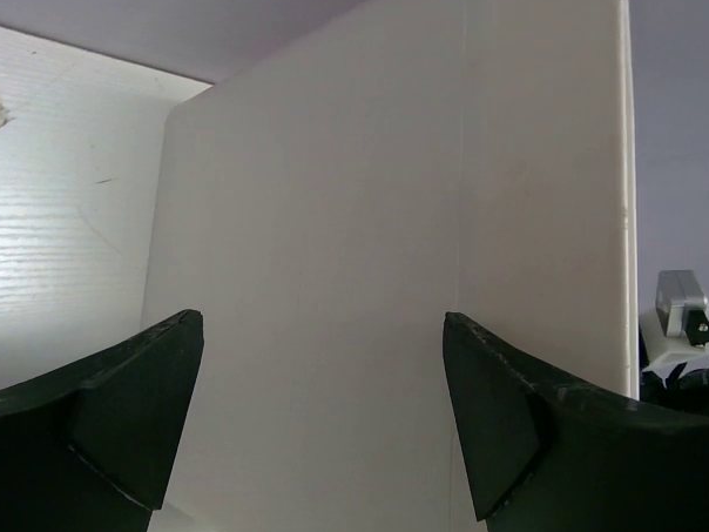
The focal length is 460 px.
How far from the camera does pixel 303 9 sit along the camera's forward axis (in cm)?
26.6

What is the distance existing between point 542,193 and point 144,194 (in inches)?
10.25

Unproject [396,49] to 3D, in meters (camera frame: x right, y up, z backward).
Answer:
(0.017, 0.086, -0.184)

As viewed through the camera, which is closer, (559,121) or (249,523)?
(559,121)

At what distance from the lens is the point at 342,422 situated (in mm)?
180

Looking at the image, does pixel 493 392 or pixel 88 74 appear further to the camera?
pixel 88 74

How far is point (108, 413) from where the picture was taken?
0.088 metres

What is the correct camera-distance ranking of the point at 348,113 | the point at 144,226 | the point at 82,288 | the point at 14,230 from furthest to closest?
1. the point at 144,226
2. the point at 82,288
3. the point at 14,230
4. the point at 348,113

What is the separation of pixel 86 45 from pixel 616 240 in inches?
12.21

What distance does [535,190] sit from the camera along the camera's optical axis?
0.466 feet

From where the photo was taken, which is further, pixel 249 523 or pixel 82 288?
pixel 82 288

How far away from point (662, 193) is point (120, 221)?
2.769ft

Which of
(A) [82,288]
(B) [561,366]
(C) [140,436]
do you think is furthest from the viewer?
(A) [82,288]

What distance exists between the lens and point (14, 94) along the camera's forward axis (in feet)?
0.825

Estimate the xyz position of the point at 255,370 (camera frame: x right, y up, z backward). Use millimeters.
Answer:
(-47, -50, -216)

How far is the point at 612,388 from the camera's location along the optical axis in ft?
0.398

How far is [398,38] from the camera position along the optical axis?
184 mm

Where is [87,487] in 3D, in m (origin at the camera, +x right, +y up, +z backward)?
(-0.049, -0.040, -0.081)

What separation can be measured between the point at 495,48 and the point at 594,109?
0.042m

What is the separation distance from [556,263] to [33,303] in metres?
0.270

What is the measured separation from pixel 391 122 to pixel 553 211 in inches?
2.90

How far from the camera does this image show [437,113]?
168 millimetres

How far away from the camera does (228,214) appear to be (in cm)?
24.6
